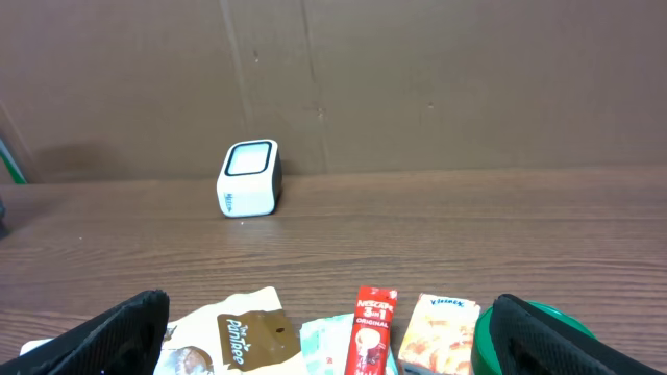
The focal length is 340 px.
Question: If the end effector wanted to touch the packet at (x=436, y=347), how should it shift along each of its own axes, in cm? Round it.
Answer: 8cm to the right, 15cm down, 11cm forward

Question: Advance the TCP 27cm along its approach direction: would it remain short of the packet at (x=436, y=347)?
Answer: No

